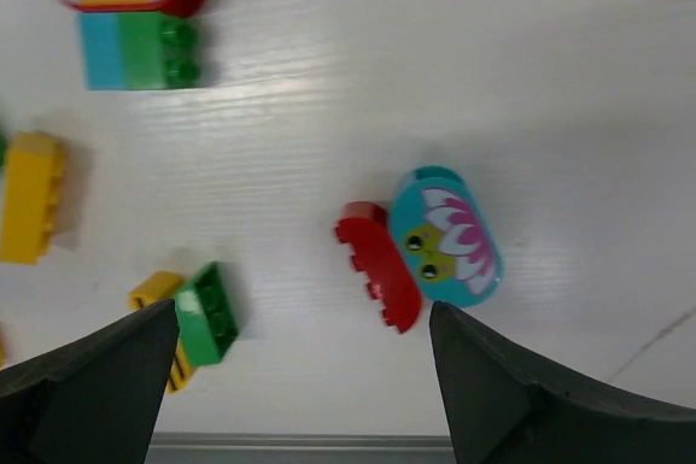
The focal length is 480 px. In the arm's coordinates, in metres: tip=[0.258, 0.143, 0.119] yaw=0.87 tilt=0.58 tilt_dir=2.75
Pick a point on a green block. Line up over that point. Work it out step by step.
Green block: at (206, 321)
Spot straight below the gripper: (340, 244)
Error right in the picture: about -0.069 m
Error up in the picture: about -0.045 m
Picture right, in the arm's axes = (cos(yaw), sin(yaw)) = (cos(0.87), sin(0.87)) = (0.645, 0.764)
Picture up, in the arm's axes = (-sin(yaw), cos(yaw)) = (-0.764, 0.645)
Move = error right * picture right + error up * picture up = -0.069 * (0.645, 0.764) + (-0.045) * (-0.764, 0.645) = (-0.010, -0.082) m
Goal = tip + move = (0.258, 0.143) + (-0.010, -0.082) = (0.248, 0.061) m
Length of the move = sqrt((-0.010)^2 + (-0.082)^2) = 0.083 m
Lined up already (within 0.02 m)? 0.083 >= 0.02, so no
